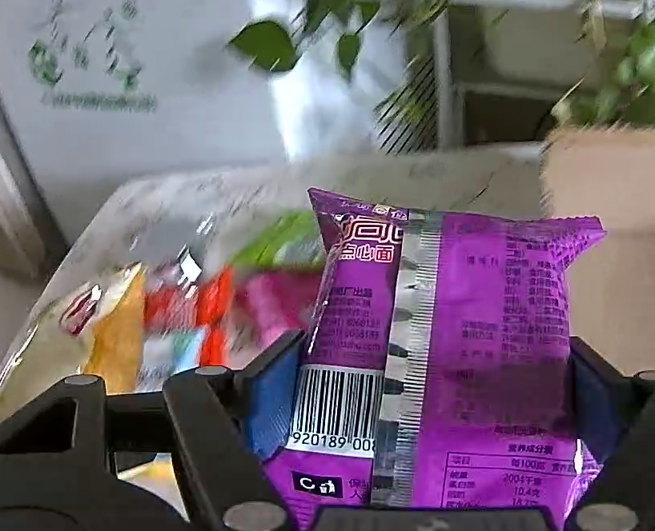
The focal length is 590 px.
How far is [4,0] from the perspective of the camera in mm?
603

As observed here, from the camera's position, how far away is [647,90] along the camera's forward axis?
15.82 inches

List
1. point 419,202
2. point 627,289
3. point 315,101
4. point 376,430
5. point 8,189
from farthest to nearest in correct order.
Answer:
point 8,189 > point 315,101 > point 419,202 > point 627,289 > point 376,430

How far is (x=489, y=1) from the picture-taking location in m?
0.395

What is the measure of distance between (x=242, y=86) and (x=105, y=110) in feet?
0.721

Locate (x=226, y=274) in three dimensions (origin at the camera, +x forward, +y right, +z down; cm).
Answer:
(41.2, -7.1, 0.7)

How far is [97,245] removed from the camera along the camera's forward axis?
513 mm

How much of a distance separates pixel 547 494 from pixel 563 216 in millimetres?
302

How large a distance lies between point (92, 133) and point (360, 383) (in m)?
0.663

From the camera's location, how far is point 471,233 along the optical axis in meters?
0.136

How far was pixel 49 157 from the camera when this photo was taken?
0.787 m

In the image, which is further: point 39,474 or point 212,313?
point 212,313

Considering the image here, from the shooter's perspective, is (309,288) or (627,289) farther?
(309,288)

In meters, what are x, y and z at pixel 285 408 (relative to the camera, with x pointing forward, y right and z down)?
(0.118, -0.009, 0.029)

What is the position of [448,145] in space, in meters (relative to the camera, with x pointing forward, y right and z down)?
(0.759, 0.157, -0.157)

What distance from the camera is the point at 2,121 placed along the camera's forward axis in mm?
801

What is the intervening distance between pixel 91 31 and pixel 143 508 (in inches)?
24.09

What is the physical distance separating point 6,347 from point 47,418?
0.927 m

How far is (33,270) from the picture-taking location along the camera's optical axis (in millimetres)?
942

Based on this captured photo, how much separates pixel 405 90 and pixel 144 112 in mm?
331

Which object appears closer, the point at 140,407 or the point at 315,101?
the point at 140,407

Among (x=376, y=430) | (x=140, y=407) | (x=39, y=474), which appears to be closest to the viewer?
(x=39, y=474)

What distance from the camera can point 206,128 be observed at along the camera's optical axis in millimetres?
576
